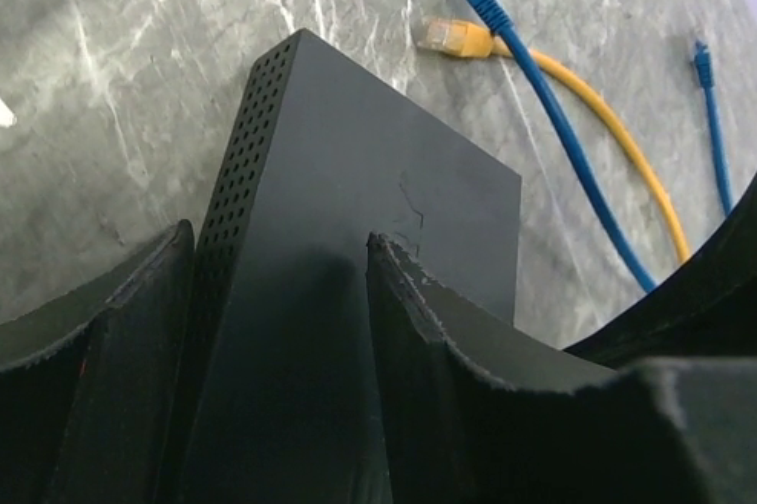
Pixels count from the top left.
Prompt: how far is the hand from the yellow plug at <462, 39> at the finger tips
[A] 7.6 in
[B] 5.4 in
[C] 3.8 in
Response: [B] 5.4 in

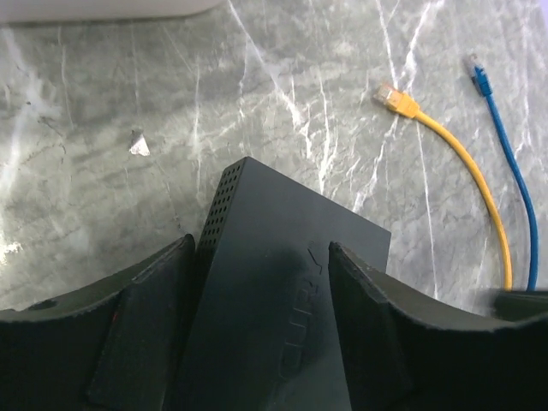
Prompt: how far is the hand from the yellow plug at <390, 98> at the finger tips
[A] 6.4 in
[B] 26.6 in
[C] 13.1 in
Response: [A] 6.4 in

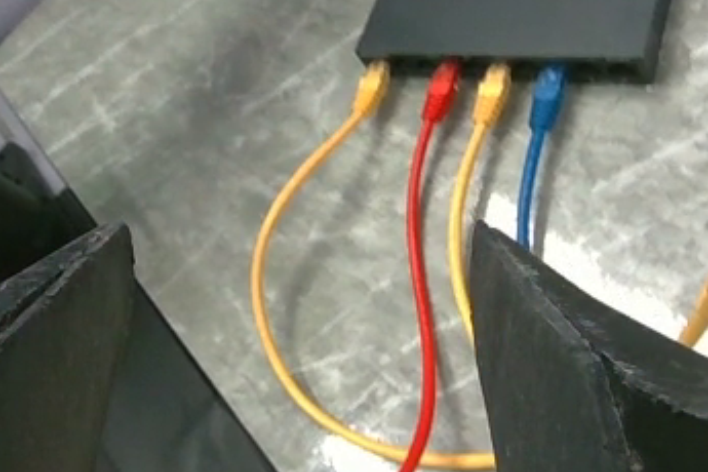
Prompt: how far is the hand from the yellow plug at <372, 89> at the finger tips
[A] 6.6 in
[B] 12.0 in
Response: [B] 12.0 in

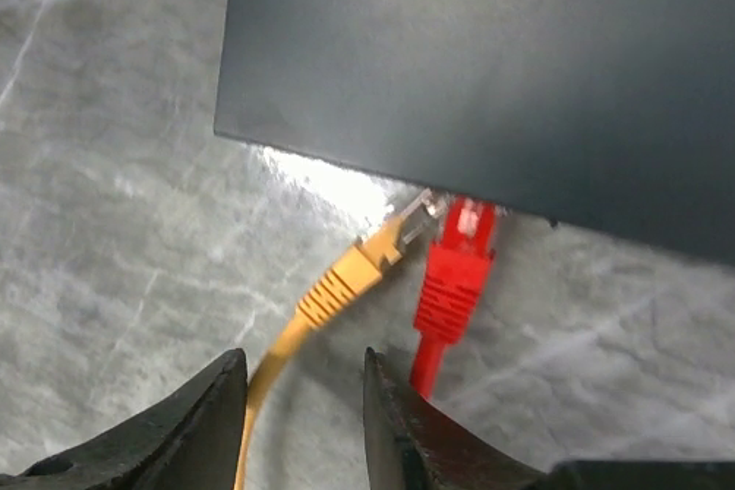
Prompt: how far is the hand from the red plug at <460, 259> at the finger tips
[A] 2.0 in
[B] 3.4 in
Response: [A] 2.0 in

